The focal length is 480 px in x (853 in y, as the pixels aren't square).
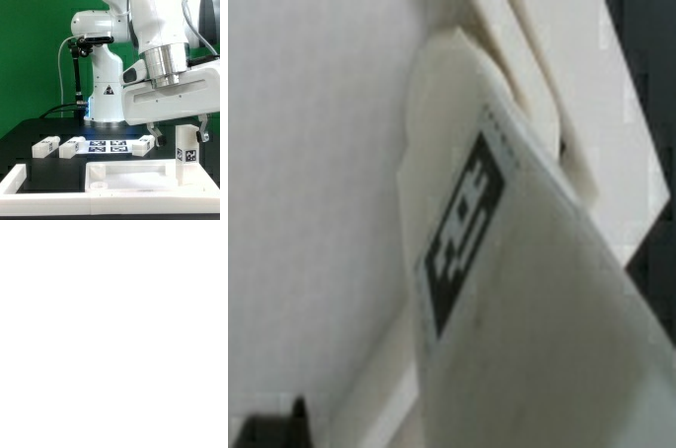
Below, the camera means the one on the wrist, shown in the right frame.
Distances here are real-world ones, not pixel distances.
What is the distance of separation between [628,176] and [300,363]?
12.1cm

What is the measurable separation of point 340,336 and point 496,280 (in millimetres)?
121

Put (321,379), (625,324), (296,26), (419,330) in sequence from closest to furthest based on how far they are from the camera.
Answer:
(625,324)
(419,330)
(296,26)
(321,379)

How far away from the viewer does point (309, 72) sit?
0.158 meters

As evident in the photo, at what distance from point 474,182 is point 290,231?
98mm

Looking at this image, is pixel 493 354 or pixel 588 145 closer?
pixel 493 354

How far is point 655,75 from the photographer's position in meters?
0.185

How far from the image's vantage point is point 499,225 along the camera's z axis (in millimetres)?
75

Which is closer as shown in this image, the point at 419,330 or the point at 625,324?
the point at 625,324

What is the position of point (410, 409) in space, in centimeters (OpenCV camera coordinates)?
(-1.4, 3.6, 16.9)

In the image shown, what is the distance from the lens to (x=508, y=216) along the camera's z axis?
7.3cm

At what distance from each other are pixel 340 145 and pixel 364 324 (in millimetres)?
39

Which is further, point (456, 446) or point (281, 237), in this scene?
point (281, 237)

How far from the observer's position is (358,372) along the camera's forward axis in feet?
0.603

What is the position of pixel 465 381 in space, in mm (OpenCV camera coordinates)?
(2, 12, 67)

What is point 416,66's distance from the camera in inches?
6.40

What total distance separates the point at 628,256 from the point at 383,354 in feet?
0.295

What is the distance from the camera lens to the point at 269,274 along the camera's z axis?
17.0 centimetres

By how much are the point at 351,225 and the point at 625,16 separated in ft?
0.359

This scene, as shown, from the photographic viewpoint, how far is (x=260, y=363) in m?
0.176

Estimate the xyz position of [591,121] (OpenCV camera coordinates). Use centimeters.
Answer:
(4.5, -1.9, 15.4)

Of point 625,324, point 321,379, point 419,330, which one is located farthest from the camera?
point 321,379

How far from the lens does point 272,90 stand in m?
0.157
